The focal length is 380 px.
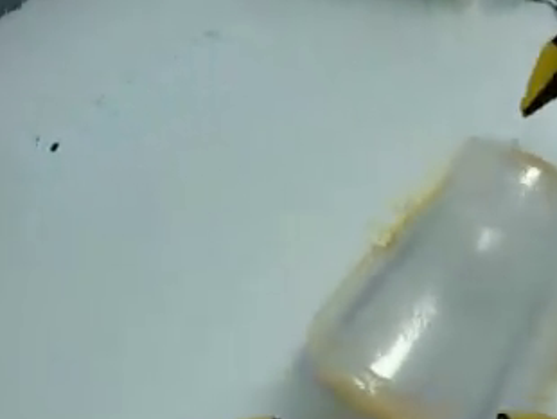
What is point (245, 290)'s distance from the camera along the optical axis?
23.5 centimetres

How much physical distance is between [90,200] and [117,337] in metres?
0.12

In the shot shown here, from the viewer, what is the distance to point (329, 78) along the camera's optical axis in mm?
355

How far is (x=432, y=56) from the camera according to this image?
385mm

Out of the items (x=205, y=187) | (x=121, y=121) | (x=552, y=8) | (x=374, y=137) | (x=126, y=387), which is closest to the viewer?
(x=126, y=387)

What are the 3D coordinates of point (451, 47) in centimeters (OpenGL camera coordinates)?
(19.6, 20.3, -40.0)

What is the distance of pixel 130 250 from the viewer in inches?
10.06

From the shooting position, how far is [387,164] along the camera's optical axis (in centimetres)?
29.0

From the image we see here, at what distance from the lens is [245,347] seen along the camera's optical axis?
21.4 centimetres

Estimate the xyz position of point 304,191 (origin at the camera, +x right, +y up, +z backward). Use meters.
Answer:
(0.019, 0.013, -0.277)

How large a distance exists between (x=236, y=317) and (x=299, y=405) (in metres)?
0.06

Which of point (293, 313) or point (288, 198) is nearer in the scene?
point (293, 313)

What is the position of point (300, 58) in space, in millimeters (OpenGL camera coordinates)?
(16, 156, -377)

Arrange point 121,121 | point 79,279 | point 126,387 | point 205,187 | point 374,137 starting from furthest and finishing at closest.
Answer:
point 121,121 → point 374,137 → point 205,187 → point 79,279 → point 126,387

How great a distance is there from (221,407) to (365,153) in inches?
8.36

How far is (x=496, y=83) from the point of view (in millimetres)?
361

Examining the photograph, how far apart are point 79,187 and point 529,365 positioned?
1.192 ft

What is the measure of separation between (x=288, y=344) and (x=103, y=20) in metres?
0.52

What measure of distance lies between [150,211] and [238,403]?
0.15 m

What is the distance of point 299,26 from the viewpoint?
1.376 ft

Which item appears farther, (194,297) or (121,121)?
(121,121)

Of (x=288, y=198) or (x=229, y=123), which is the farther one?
(x=229, y=123)

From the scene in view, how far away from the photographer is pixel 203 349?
0.21m
